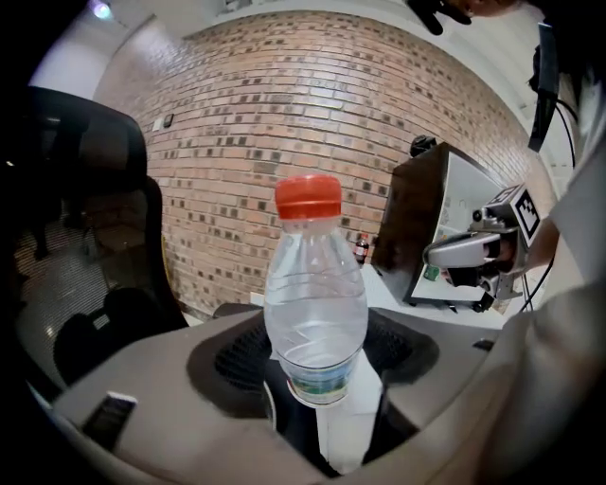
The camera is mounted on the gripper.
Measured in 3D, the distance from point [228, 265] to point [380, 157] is 95.2cm.
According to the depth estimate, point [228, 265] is 72.7cm from the camera.
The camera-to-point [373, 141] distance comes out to 54.9cm.
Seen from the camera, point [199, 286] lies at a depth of 77.6cm.
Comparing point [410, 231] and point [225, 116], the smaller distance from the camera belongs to point [410, 231].
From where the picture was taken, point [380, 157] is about 56.6cm away.
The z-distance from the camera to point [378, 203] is 61.7cm.
